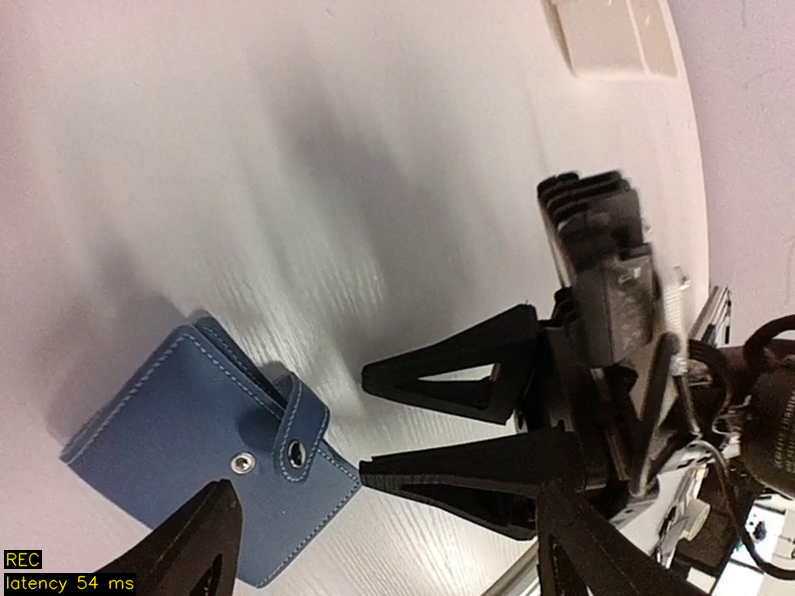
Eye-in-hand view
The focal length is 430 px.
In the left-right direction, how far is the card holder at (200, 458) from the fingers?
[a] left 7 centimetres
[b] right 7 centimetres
a

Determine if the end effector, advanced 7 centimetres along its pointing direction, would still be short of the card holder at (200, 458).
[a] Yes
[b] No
b

